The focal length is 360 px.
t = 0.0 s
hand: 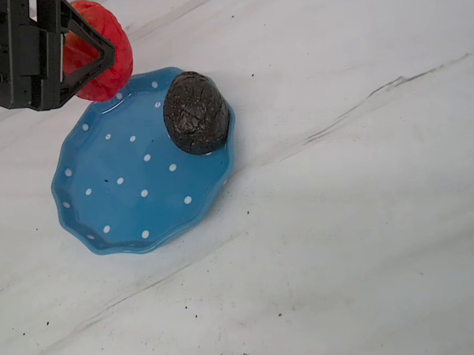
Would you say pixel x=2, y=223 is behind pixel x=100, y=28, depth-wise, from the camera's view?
Yes.
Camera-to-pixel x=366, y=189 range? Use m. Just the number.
0.304
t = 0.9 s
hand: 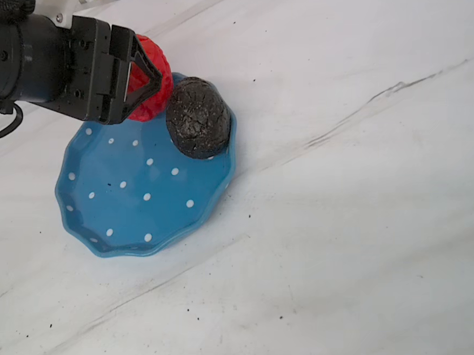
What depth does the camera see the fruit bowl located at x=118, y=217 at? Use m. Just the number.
0.339
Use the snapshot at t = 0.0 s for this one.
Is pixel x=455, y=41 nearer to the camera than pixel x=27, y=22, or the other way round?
pixel x=27, y=22
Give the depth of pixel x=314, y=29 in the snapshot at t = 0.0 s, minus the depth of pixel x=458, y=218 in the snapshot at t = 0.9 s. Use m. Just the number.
0.111
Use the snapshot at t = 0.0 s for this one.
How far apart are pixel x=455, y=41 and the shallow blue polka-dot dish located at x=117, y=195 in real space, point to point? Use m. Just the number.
0.323
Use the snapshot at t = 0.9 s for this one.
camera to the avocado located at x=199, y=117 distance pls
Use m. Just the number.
0.305
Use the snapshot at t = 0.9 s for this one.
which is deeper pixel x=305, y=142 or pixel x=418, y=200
pixel x=305, y=142
